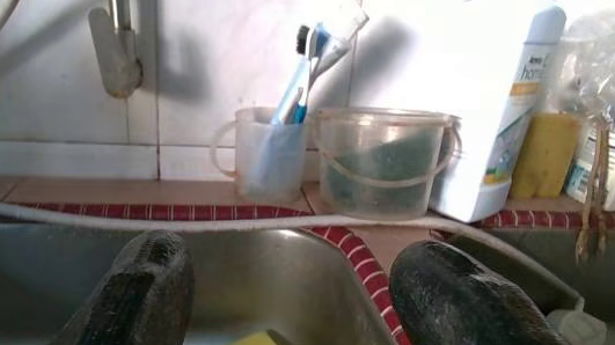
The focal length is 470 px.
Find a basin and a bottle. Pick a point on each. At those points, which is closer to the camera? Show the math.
Basin: at (277, 286), depth: about 44.1 cm
Bottle: at (517, 22), depth: about 36.6 cm
Depths: 36.6 < 44.1
Answer: bottle
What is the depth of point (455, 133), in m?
0.420
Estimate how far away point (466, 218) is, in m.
0.434
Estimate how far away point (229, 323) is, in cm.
46.2
